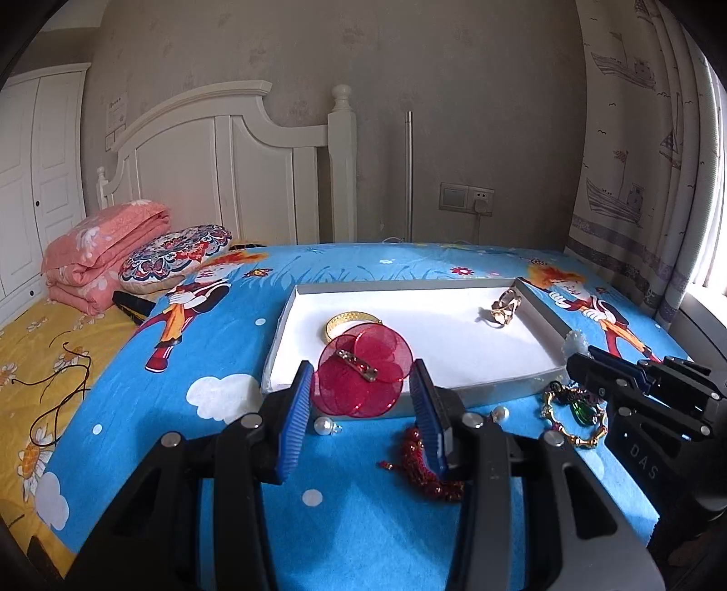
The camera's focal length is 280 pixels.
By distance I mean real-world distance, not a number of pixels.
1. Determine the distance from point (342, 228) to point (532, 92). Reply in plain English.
roughly 80.2cm
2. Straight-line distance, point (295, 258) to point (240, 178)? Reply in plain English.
It comes to 62.7cm.
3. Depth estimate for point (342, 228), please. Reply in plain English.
That's 87.2cm.
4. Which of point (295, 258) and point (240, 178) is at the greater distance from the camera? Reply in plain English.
My answer is point (240, 178).
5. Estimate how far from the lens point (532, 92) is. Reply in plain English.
Depth: 58.9cm.
